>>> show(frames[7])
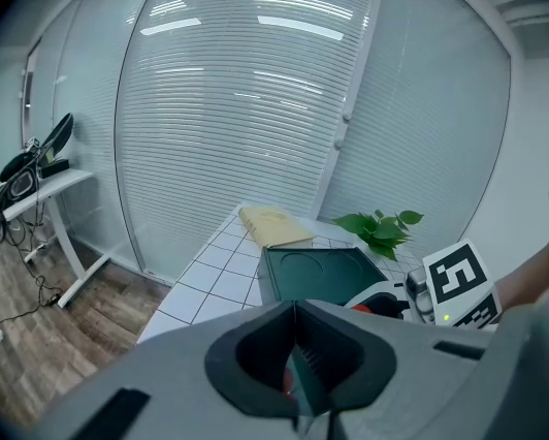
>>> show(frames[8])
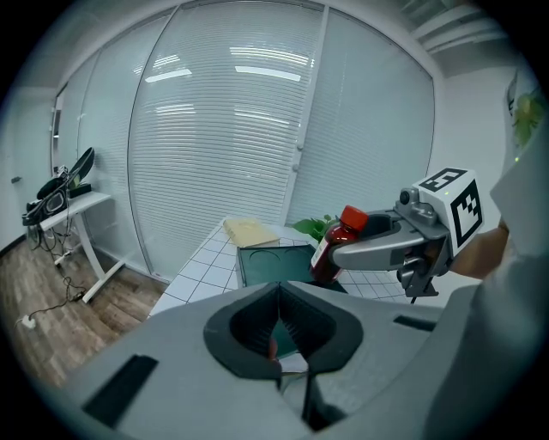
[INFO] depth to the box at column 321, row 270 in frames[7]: 282 millimetres
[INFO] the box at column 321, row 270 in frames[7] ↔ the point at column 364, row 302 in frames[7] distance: 107 millimetres
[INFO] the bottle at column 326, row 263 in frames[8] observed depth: 145 millimetres
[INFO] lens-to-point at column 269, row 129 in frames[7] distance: 563 millimetres
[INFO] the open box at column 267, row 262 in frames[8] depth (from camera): 327 millimetres
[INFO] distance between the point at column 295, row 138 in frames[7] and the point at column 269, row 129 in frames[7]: 110 millimetres
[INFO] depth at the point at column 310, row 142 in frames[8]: 604 millimetres
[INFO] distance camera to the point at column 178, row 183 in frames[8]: 647 millimetres
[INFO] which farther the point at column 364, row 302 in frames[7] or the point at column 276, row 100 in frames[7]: the point at column 276, row 100 in frames[7]
